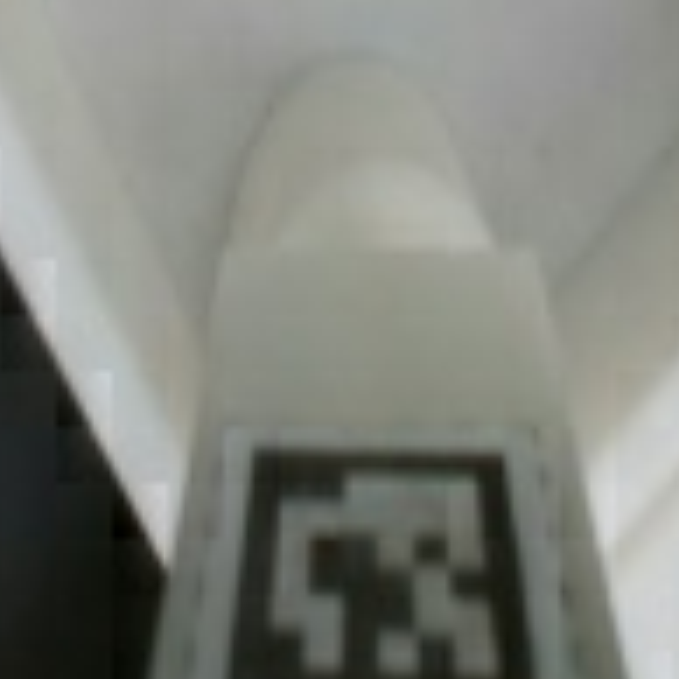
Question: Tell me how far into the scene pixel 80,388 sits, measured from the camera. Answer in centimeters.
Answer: Roughly 11.8 centimeters

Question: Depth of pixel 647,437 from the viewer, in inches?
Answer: Roughly 5.1 inches

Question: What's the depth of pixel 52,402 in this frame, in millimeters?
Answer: Roughly 148 millimeters

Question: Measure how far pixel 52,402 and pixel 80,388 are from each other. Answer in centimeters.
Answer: Roughly 3.2 centimeters

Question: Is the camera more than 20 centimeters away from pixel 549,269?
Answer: No

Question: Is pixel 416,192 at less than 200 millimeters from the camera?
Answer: Yes

